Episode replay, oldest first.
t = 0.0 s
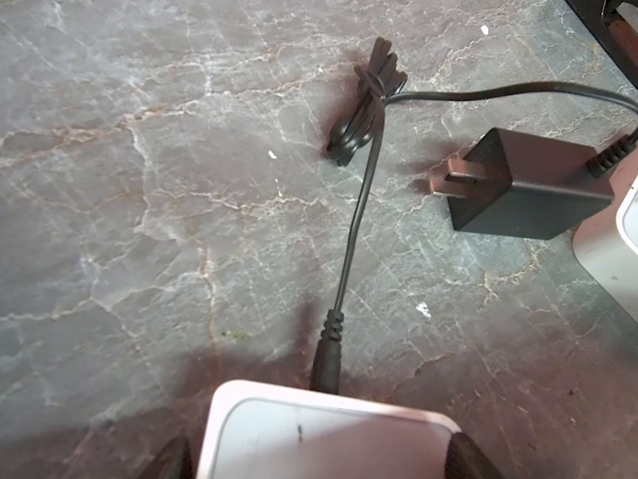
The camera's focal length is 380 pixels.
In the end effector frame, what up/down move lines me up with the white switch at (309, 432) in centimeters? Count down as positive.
-0.9

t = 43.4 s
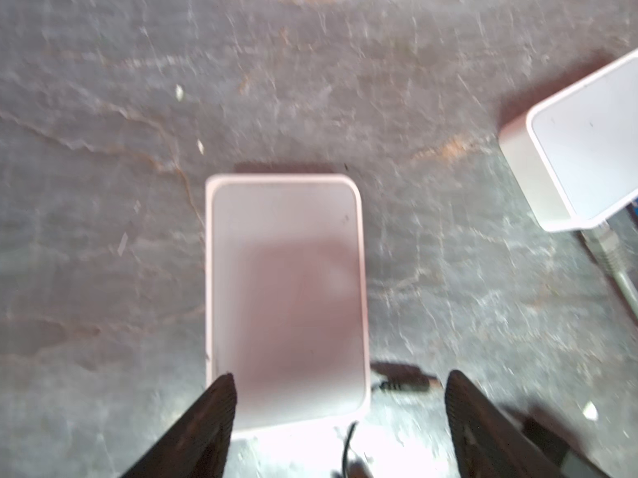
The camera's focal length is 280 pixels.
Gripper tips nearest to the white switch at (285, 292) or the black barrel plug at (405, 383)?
white switch

